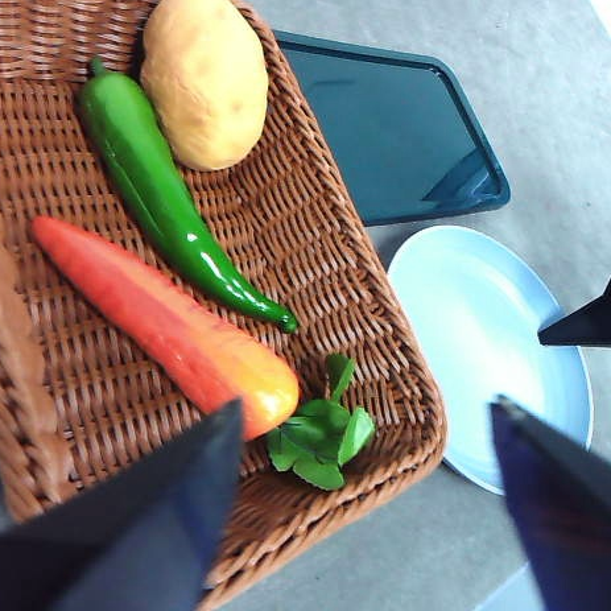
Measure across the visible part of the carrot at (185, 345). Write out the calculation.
Actual span ≈ 13.7 cm
Edges: (36, 240), (287, 416)
Span in pixels = √((287 - 36)² + (416 - 240)²) = 307 px
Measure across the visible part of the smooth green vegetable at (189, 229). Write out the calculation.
Actual span ≈ 13.9 cm
Edges: (89, 80), (247, 315)
Span in pixels = √((247 - 89)² + (315 - 80)²) = 283 px
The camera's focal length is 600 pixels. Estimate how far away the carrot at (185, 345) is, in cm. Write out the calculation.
Depth = focal length × actual span / span in pixels = 600 × 13.7 / 307 = 26.8 cm
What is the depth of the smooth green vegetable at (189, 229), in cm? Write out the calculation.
Depth = focal length × actual span / span in pixels = 600 × 13.9 / 283 = 29.5 cm
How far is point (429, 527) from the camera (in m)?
0.079
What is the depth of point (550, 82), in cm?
74.3
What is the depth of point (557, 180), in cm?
64.4
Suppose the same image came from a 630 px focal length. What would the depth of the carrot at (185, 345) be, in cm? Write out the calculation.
Depth = focal length × actual span / span in pixels = 630 × 13.7 / 307 = 28.1 cm
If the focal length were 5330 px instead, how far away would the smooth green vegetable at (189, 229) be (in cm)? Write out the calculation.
Depth = focal length × actual span / span in pixels = 5330 × 13.9 / 283 = 261.8 cm
